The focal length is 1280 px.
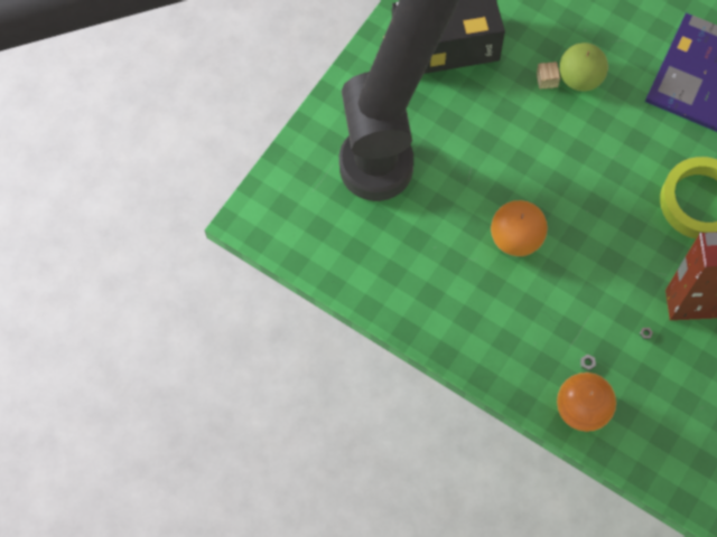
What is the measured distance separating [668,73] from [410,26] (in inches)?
19.84

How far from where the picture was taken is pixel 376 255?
155.1 centimetres

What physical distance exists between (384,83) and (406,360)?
350 millimetres

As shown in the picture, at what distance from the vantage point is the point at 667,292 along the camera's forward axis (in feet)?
4.993

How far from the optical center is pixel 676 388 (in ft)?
4.877

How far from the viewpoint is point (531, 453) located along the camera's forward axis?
2.112 metres

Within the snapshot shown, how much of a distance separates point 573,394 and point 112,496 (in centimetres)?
95.1

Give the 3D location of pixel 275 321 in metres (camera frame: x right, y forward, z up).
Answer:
(-0.143, 2.201, -0.091)

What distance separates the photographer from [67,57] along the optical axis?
2393 mm

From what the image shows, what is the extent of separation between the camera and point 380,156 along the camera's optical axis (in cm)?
147.5

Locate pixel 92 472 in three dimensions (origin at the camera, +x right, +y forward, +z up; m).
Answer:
(-0.433, 2.110, -0.333)

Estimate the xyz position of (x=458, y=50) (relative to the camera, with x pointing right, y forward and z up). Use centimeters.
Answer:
(12.5, 160.3, 27.3)

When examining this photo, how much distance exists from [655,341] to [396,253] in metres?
0.327

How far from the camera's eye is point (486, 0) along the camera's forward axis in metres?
1.596

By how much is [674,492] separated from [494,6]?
0.630m

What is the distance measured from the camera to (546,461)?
2107 millimetres

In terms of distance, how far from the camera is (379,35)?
166.3 cm
